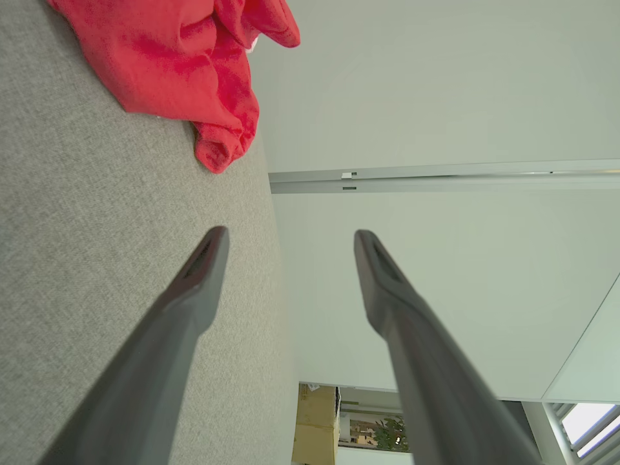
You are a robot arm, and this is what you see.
Q: How far away from the viewer does the spot at pixel (64, 93) sit?
A: 4.1 in
Q: Compute the depth of the spot at pixel (68, 397) in camera coordinates.
A: 4.2 in
Q: Estimate depth: the spot at pixel (250, 221).
A: 12.6 in
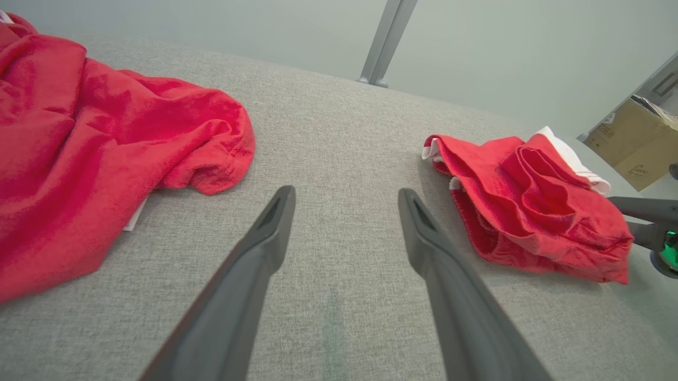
Q: How far away from the viewer does the spot at pixel (403, 146) sit?
A: 10.4 in
Q: Compute the depth of the spot at pixel (200, 210) in camera coordinates.
A: 6.1 in
Q: Estimate depth: the spot at pixel (220, 200).
A: 6.5 in
